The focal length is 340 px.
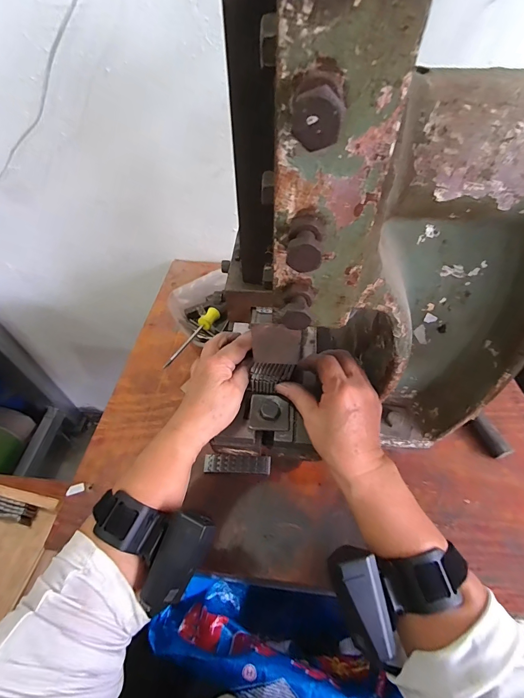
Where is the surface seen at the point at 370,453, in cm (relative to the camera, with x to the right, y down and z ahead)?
(9.3, 8.9, 28.9)

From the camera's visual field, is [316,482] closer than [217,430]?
No

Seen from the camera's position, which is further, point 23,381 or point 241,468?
point 23,381

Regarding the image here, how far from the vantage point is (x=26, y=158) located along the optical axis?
532 millimetres

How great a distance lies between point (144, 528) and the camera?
27.5 cm

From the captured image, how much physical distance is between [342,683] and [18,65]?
1.005m

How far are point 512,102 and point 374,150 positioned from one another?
10.0cm

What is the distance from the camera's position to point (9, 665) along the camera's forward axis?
0.217 m

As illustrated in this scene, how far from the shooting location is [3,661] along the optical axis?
0.715 feet

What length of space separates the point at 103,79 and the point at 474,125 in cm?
47.4

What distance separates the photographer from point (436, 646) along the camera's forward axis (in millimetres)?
237

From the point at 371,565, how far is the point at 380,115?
0.288 meters

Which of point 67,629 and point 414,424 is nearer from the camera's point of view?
point 67,629

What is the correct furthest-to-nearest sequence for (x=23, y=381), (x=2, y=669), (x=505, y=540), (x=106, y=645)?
(x=23, y=381)
(x=505, y=540)
(x=106, y=645)
(x=2, y=669)

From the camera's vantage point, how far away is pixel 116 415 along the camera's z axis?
1.491 ft

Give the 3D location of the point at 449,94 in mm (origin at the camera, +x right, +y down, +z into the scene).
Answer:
(99, -134, 178)

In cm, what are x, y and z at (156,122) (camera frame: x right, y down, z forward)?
(-16.0, -34.6, 51.5)

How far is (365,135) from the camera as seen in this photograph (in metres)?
0.139

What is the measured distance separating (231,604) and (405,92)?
0.730 metres

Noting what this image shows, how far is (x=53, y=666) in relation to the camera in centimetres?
22.3

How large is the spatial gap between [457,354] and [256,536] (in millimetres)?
293

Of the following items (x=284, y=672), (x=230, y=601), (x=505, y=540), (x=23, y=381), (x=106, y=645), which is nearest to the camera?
(x=106, y=645)

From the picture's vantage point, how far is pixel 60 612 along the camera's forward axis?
0.782ft
